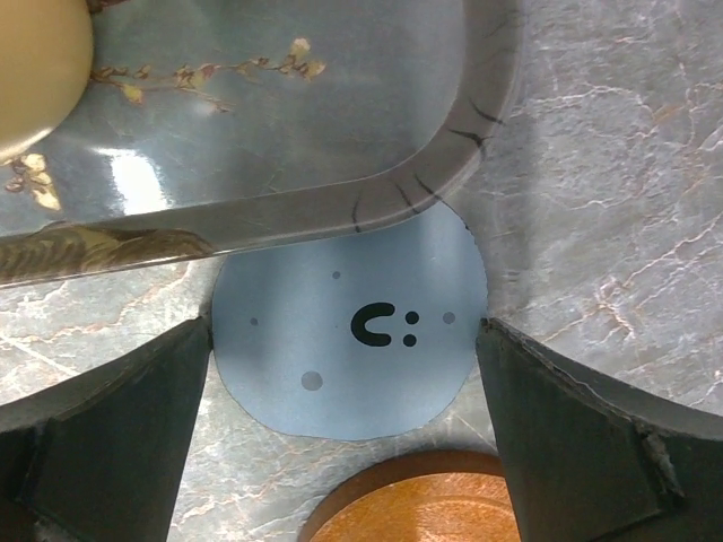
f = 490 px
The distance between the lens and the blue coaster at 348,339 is 6.0 inches.
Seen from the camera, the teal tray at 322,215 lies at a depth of 5.1 inches.
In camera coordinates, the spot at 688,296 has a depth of 6.1 inches.
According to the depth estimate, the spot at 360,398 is 6.2 inches from the camera.
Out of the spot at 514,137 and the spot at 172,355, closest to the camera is the spot at 172,355.
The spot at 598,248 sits 5.9 inches from the camera.
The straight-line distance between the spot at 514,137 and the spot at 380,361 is 3.1 inches.
